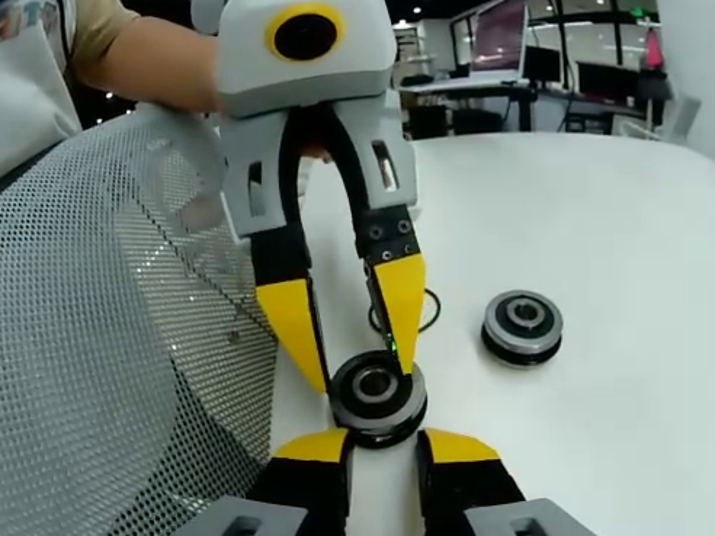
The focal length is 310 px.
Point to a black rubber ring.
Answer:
[522, 349]

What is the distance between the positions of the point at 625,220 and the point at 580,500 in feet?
0.896

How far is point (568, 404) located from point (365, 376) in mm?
98

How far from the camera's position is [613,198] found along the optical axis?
0.840 ft

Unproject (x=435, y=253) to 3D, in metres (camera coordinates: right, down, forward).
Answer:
(0.058, -0.011, 0.226)

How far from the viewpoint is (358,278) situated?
21.9 centimetres

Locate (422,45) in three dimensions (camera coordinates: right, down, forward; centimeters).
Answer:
(80.9, -309.7, 337.2)

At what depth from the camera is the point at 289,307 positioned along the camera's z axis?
0.375ft

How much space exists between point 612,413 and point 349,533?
0.129 m

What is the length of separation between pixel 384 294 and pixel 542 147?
0.495 metres

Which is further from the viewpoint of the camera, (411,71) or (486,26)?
(411,71)

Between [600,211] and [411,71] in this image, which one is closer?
[600,211]

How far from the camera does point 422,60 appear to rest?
3059 mm

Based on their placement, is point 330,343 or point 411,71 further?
point 411,71

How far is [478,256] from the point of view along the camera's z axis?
21.3 centimetres

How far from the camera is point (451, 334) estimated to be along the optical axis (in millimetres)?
160

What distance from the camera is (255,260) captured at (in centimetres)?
11.7

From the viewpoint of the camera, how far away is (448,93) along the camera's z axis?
54.5 cm
